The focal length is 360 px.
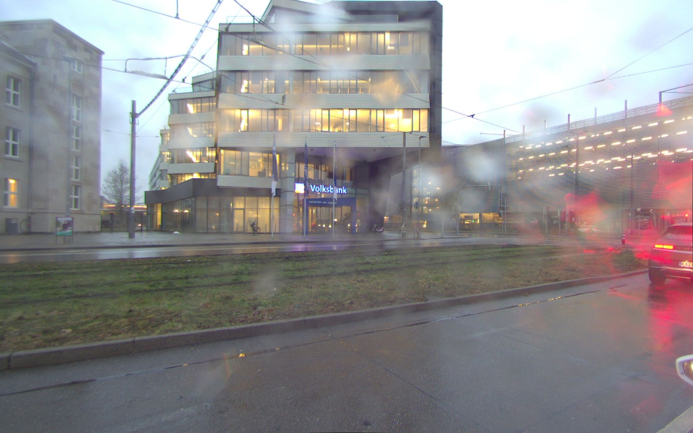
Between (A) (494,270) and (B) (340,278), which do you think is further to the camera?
(A) (494,270)

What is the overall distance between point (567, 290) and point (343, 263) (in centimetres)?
584

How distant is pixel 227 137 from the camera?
3509 cm

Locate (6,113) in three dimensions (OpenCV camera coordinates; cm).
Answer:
(-2412, -712, 2501)

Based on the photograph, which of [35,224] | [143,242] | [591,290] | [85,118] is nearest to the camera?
[591,290]

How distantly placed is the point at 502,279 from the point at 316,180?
32630mm

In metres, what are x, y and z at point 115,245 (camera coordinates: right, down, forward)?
(-10.83, 1.16, 16.47)

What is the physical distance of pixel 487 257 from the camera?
43.0 feet

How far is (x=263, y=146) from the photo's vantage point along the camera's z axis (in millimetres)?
36070

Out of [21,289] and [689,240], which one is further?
[689,240]

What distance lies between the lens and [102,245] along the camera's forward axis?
1630 centimetres

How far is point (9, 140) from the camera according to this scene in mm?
25413

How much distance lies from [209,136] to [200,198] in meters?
18.2

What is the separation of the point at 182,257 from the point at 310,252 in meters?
4.96

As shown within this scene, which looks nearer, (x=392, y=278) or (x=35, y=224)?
(x=392, y=278)

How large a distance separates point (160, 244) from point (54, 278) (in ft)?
31.7

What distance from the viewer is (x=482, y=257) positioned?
13.0 meters

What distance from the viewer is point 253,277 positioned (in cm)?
824

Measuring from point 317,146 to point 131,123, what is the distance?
16655 millimetres

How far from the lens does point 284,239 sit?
70.1 ft

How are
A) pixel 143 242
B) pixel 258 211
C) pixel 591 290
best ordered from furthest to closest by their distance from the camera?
pixel 258 211 → pixel 143 242 → pixel 591 290

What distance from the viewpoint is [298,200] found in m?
38.4

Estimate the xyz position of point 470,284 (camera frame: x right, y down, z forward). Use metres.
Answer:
(2.58, 1.34, 7.56)
